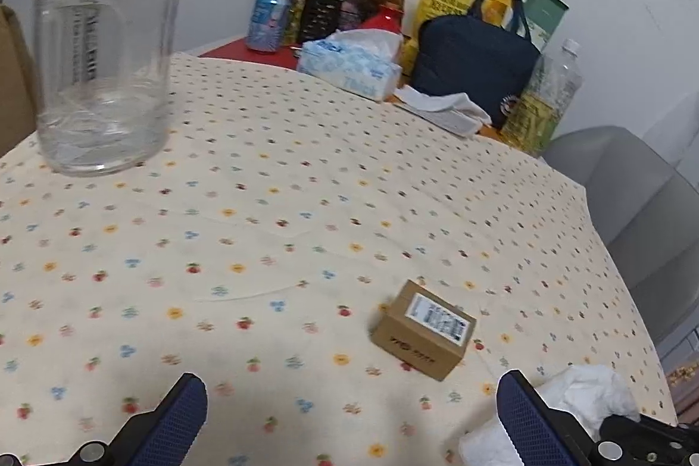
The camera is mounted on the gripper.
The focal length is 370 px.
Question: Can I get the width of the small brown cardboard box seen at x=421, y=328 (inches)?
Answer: 1.8 inches.

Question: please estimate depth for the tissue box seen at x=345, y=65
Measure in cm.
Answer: 45.4 centimeters.

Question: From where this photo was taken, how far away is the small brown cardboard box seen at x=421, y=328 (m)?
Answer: 0.179 meters.

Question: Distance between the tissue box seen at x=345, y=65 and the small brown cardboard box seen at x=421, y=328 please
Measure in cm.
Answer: 42.2 centimeters.

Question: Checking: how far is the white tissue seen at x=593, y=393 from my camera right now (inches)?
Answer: 6.2 inches.

